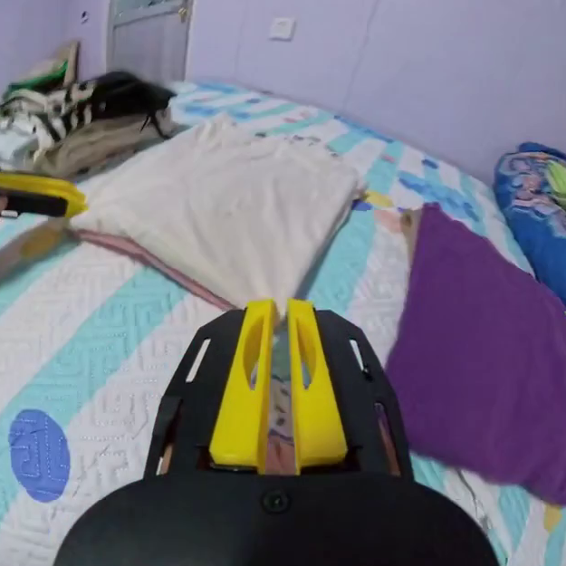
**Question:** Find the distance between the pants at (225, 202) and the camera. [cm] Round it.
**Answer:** 30 centimetres.

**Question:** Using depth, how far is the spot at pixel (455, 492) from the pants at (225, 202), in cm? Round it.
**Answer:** 38 centimetres.

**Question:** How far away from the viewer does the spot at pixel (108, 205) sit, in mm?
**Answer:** 251 millimetres.

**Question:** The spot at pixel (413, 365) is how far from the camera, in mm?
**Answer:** 179 millimetres.

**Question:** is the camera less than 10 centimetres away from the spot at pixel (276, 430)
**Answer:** No.

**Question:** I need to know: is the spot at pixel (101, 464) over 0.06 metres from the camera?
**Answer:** Yes.

